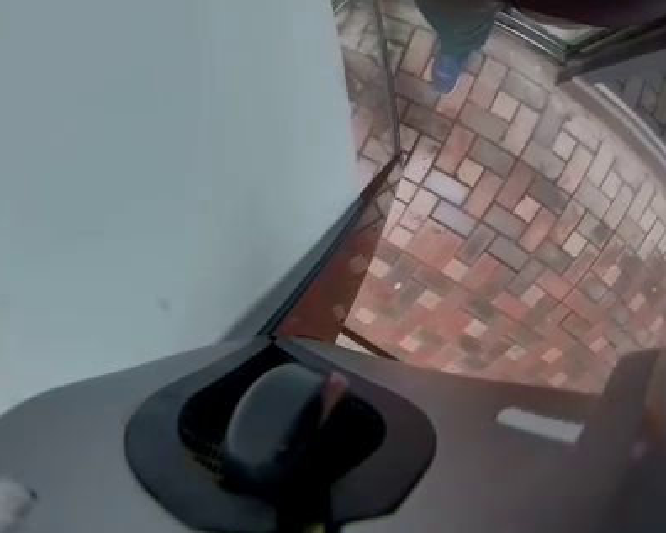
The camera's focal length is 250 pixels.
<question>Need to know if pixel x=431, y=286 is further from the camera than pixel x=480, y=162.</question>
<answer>yes</answer>
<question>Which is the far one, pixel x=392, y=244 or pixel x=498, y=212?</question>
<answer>pixel x=392, y=244</answer>
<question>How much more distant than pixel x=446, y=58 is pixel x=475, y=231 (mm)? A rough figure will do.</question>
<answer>290 mm</answer>
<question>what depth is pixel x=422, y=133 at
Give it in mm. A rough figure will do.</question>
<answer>917 mm</answer>
